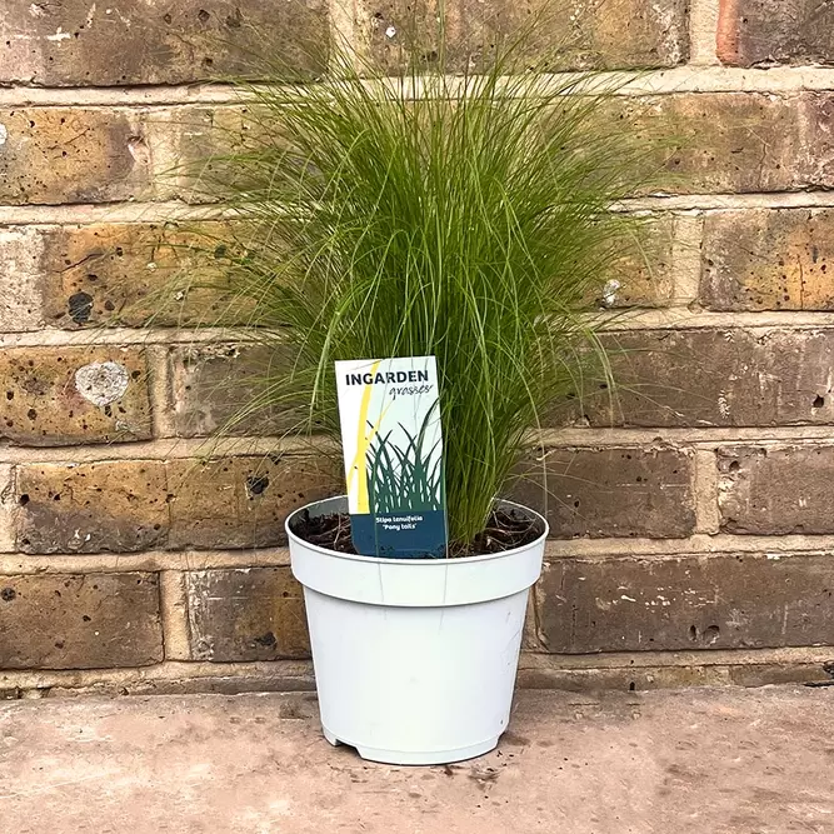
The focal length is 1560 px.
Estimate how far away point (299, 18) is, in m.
1.016
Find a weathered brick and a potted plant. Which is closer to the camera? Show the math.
Weathered brick: at (164, 502), depth ~ 105.7 cm
Potted plant: at (458, 293), depth ~ 90.2 cm
Depths: 90.2 < 105.7
Answer: potted plant
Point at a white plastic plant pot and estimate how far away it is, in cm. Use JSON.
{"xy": [414, 645], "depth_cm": 93.3}
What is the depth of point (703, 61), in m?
1.022
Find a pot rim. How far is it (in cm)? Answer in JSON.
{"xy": [414, 560], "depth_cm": 91.1}
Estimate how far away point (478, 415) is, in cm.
93.1
